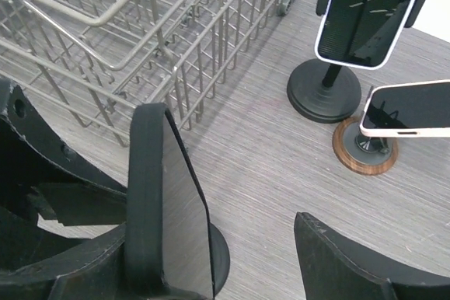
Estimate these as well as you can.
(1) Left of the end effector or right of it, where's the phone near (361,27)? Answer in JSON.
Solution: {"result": "right"}
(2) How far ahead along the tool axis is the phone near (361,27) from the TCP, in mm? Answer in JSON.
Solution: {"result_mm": 223}
